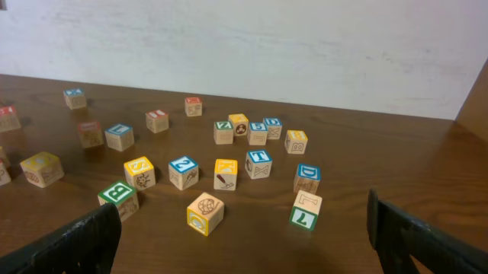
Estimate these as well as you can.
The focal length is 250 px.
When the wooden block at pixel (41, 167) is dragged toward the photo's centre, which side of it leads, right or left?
Right
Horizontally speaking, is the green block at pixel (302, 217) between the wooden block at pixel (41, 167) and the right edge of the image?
Yes
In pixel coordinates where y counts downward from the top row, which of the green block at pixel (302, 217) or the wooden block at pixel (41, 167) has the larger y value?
The green block
